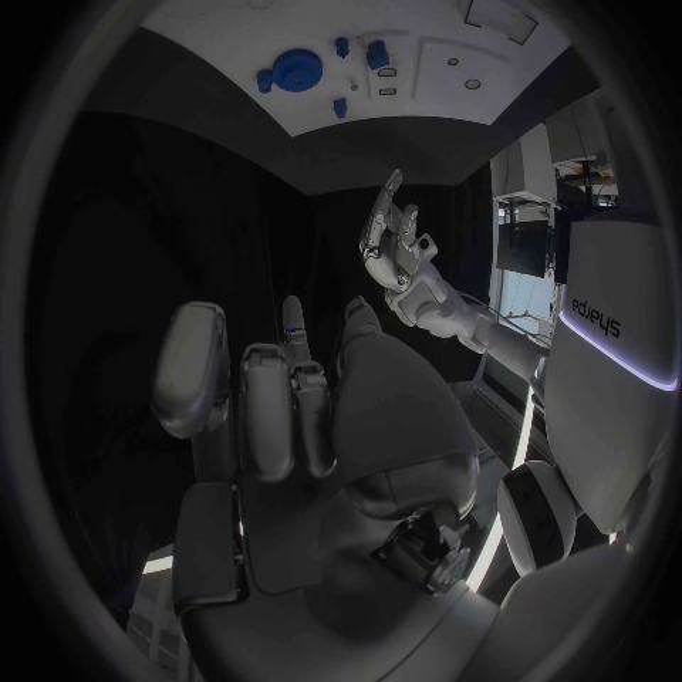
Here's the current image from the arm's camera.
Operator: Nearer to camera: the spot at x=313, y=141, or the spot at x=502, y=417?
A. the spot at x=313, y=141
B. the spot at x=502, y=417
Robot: A
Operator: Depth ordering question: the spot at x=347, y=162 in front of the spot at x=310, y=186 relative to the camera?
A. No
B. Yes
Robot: B
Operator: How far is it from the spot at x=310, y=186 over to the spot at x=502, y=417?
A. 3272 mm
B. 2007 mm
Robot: A
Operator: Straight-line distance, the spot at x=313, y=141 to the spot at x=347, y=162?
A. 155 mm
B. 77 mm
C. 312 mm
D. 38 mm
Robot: A
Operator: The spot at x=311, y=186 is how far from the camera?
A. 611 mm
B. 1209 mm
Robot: A
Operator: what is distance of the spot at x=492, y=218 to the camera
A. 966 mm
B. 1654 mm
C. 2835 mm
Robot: A
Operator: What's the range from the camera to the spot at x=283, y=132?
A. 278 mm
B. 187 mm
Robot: A
